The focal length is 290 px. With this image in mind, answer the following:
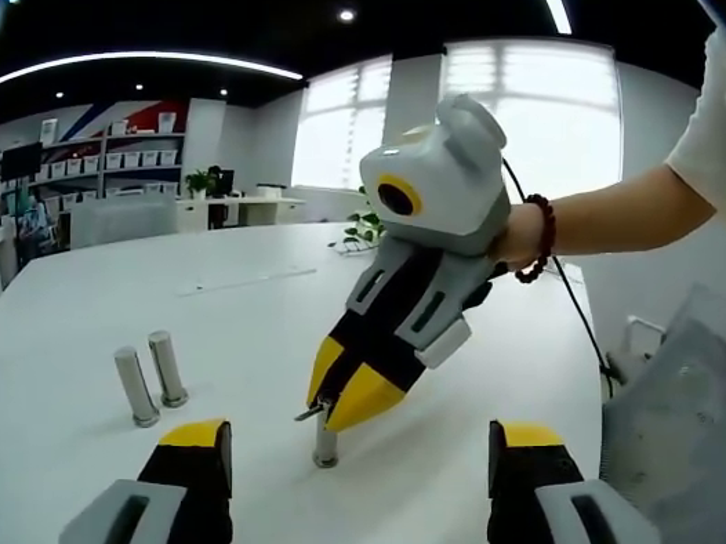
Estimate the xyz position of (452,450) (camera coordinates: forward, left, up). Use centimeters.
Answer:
(19.4, -7.3, -14.1)

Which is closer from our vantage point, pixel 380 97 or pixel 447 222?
pixel 447 222

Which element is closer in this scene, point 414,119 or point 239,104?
point 414,119

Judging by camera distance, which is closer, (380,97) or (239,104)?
(380,97)

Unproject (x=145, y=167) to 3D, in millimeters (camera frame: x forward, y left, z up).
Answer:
(3652, 3577, 1839)

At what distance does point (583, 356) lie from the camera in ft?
1.207

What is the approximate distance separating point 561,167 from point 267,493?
260.4 cm

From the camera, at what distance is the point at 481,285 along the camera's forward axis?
0.494 feet

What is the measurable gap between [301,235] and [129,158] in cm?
467.0

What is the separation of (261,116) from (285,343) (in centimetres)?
569.9

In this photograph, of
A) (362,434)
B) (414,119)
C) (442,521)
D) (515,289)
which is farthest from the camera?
(414,119)

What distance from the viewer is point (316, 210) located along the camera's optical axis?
153.18 inches

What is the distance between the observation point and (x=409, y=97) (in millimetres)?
2682

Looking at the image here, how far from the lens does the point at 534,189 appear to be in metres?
2.050

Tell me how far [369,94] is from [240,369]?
3.701 metres

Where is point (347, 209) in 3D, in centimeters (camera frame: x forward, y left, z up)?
(352.7, 19.0, 77.1)

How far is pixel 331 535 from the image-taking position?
11.7 centimetres

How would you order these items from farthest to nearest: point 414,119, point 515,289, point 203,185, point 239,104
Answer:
point 239,104 > point 203,185 > point 414,119 > point 515,289

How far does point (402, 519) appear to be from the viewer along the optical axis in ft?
0.433

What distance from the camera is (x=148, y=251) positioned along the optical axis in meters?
0.636

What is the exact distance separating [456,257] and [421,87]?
10.252 feet

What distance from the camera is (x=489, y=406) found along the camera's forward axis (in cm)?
25.1
